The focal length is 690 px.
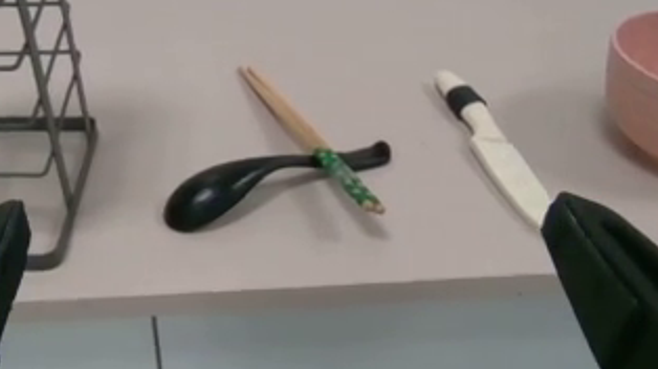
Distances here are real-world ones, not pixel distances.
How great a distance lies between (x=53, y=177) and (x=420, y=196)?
0.24m

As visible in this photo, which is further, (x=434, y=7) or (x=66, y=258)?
(x=434, y=7)

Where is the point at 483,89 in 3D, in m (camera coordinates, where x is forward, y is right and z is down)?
(0.591, 0.123, -0.076)

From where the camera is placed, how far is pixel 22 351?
1.283 ft

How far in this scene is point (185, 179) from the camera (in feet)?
1.49

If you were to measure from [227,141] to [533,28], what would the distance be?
35.6cm

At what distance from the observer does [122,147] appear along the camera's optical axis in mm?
483

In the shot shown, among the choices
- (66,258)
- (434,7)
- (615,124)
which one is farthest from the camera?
(434,7)

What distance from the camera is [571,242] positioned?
0.411 ft

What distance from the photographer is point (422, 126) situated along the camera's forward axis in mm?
534

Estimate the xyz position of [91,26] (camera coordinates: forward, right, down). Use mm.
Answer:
(647, -228, -151)

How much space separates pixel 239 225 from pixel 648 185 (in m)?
0.28

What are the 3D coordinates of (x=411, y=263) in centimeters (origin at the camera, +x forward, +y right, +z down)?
(40.7, 4.7, 4.6)

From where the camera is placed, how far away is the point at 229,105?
54.2 centimetres

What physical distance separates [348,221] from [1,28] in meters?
0.41

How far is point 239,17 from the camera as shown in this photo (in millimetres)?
680

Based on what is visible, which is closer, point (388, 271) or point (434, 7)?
point (388, 271)

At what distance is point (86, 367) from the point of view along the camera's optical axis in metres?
0.41

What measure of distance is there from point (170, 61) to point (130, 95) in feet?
0.22

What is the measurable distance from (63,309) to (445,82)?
352 mm

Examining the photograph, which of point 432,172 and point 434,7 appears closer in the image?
point 432,172

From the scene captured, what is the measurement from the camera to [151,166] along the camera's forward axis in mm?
466

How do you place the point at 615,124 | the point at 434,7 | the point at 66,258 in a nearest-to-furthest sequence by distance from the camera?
the point at 66,258 < the point at 615,124 < the point at 434,7
